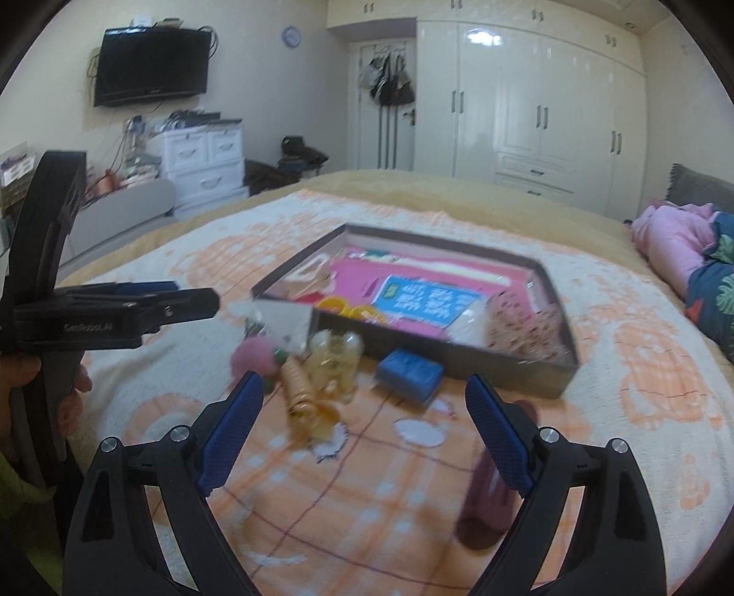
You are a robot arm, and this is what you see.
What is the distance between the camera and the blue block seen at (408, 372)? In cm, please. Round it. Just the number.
19
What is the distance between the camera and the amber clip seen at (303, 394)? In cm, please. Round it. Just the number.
17
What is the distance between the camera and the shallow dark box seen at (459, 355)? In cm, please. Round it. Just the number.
20
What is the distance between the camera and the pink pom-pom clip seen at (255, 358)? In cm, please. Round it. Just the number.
18
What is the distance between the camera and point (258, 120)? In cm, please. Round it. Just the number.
182
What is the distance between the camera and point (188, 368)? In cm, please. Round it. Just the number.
20
